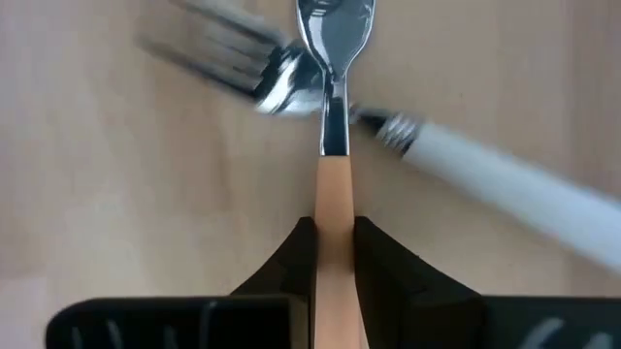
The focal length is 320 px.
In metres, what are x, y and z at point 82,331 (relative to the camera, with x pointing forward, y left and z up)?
(0.035, 0.025, -0.017)

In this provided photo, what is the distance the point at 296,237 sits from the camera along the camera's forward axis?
0.09 meters

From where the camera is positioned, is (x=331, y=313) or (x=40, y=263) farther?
(x=40, y=263)

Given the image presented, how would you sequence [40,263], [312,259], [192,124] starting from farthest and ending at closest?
[40,263], [192,124], [312,259]

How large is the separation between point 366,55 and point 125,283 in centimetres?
11.7

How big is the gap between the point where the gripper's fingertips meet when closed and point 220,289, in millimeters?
47

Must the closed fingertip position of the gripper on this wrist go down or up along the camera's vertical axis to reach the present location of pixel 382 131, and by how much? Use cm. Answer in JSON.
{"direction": "up", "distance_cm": 3.1}

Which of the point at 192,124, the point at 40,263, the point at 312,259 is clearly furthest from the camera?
the point at 40,263

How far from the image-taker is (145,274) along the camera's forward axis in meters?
0.12

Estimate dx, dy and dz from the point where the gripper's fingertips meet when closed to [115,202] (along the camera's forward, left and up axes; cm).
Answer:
(0.1, 7.8, 0.9)

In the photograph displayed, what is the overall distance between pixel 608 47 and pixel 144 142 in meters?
0.13

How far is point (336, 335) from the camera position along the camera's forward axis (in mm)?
101

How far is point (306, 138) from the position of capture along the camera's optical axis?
0.09 metres

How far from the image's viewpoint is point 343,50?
3.27 inches

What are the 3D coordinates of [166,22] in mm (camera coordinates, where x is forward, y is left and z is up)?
(91, 41, 45)

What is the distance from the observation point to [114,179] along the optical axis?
0.11 metres

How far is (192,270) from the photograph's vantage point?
0.11 m

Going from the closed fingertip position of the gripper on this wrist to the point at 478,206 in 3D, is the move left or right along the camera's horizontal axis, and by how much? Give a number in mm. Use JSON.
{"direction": "right", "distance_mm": 37}

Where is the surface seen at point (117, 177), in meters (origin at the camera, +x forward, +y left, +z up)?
(0.107, 0.065, -0.001)

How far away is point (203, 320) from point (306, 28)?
7.5cm

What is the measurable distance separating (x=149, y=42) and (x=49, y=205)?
2.87 inches

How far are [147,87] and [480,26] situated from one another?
97 millimetres

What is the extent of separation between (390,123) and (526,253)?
2.15 inches

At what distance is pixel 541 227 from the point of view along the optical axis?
0.09 meters

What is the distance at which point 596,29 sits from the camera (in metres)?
0.08

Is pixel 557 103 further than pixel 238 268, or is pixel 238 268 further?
pixel 238 268

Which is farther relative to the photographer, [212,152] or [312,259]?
[212,152]
